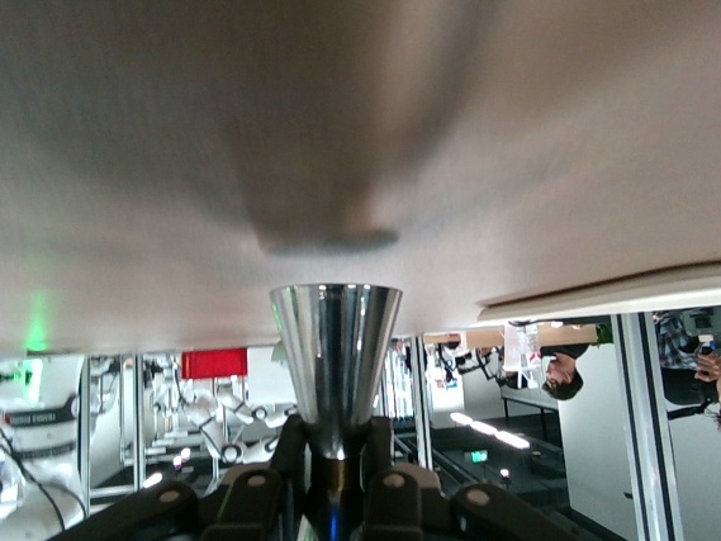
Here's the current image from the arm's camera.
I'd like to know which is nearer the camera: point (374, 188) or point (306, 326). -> point (374, 188)
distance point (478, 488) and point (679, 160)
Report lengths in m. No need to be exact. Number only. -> 0.08
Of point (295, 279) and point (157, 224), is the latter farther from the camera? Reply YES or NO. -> NO
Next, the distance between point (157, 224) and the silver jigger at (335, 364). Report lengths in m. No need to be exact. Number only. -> 0.06
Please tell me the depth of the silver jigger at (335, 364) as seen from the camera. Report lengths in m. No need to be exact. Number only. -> 0.13
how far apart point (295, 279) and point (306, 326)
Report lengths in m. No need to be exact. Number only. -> 0.09
